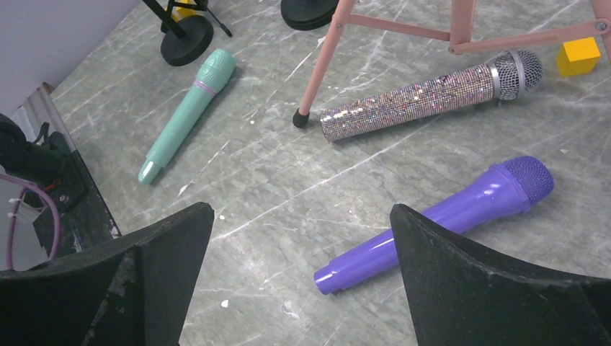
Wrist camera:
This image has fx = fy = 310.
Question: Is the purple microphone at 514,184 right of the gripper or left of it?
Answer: right

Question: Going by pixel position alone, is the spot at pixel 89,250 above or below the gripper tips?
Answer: Below

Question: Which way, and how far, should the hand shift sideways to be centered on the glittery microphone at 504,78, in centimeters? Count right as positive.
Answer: 19.5

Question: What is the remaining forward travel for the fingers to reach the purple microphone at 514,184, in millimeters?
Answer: 81

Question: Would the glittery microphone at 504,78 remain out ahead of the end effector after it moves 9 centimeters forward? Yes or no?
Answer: Yes

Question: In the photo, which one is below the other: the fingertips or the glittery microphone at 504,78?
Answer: The fingertips

